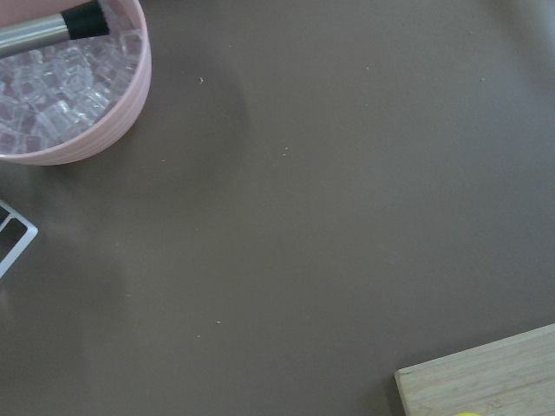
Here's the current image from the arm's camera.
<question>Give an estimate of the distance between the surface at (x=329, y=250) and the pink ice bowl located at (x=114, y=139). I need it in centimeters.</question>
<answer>~23.2 cm</answer>
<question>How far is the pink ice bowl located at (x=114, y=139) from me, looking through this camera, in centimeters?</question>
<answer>Around 38.0 cm.</answer>
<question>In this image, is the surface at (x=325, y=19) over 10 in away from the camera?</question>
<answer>Yes</answer>
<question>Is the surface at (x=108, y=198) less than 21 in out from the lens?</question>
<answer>Yes</answer>
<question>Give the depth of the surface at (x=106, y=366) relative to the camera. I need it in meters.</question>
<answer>It's about 0.375 m away.</answer>
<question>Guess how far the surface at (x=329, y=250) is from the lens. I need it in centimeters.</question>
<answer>Around 39.5 cm.</answer>
